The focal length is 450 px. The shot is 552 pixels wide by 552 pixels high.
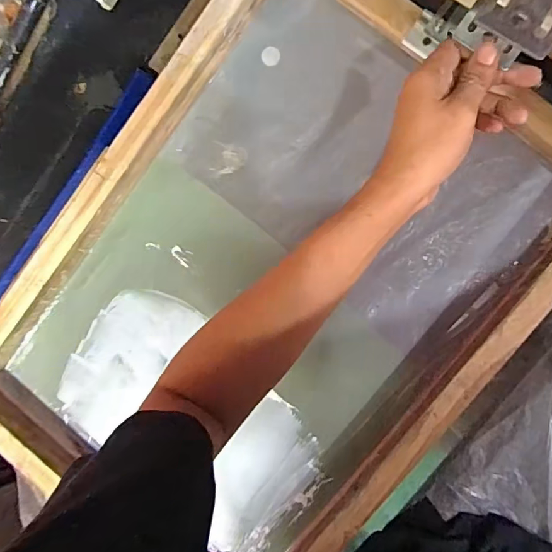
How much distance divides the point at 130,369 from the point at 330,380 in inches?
9.44

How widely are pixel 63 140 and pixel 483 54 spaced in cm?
80.9

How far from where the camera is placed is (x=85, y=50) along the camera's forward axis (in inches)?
30.53

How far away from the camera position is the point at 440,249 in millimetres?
475

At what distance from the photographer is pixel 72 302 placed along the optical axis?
0.59 m

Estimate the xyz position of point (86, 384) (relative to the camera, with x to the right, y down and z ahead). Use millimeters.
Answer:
(-228, 130, 571)

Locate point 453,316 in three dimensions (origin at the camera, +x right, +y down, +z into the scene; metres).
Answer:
(0.191, 0.043, 0.478)

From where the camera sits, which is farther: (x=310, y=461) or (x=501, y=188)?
(x=310, y=461)

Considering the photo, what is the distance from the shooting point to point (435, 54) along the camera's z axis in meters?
0.34

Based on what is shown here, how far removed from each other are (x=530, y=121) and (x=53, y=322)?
596mm

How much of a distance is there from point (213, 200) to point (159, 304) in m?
0.14

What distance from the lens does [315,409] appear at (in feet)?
1.69

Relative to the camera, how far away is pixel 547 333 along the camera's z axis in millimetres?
458

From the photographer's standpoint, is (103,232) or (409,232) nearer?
(409,232)

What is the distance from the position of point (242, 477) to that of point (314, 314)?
0.28 metres

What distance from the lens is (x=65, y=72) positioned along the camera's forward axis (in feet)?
2.54

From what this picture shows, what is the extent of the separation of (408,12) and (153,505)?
465 millimetres

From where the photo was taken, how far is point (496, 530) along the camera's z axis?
1.612ft

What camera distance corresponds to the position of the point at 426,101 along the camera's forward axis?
317 mm

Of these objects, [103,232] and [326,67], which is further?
[103,232]

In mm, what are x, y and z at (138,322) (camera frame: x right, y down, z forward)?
(-160, 53, 546)
